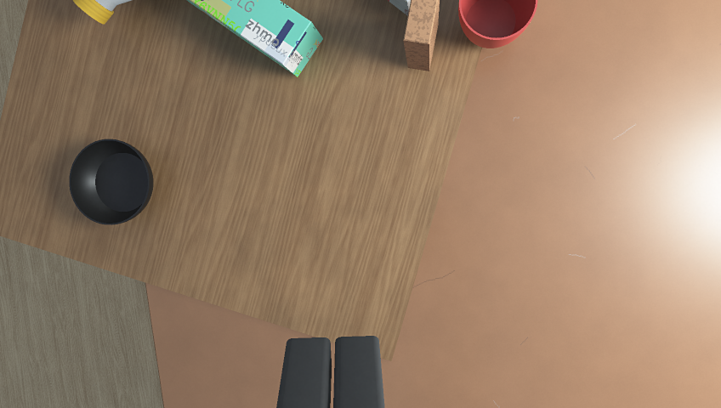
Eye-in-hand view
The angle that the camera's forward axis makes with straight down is 7°.
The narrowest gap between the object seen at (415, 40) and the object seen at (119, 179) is 9.5 in.
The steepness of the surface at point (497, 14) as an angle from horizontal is 0°.
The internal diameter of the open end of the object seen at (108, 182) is 2.9 in.
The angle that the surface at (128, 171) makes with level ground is 0°.
